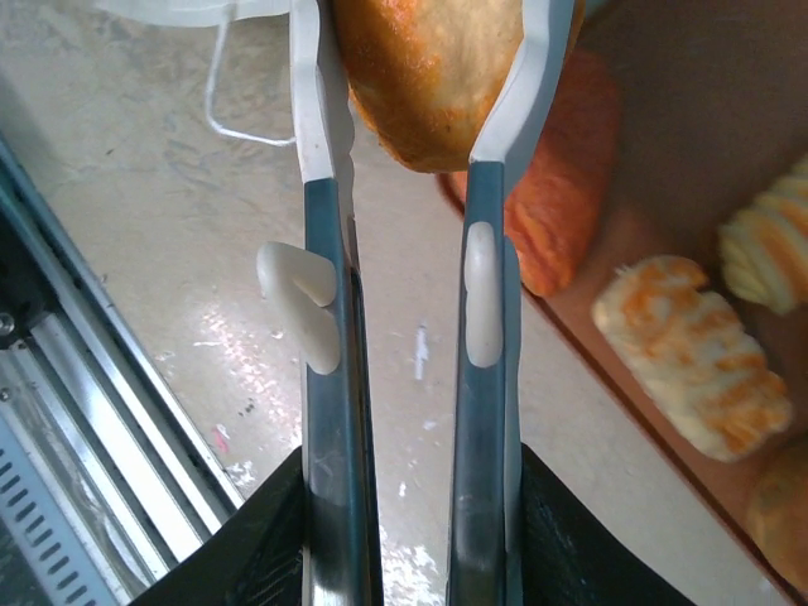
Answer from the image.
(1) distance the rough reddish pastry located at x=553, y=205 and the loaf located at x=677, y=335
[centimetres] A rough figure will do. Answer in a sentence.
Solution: The distance of the rough reddish pastry located at x=553, y=205 from the loaf located at x=677, y=335 is about 9 cm.
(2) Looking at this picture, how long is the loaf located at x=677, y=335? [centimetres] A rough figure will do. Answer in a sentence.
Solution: The estimate for the length of the loaf located at x=677, y=335 is 11 cm.
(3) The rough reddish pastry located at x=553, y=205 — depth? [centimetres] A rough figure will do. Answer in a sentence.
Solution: The camera sees the rough reddish pastry located at x=553, y=205 at a depth of 27 cm.
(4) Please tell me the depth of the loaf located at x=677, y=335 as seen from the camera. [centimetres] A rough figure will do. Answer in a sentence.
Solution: The range from the camera to the loaf located at x=677, y=335 is 25 cm.
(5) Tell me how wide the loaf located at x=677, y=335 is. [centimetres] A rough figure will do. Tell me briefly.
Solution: Edge to edge, the loaf located at x=677, y=335 spans 6 cm.
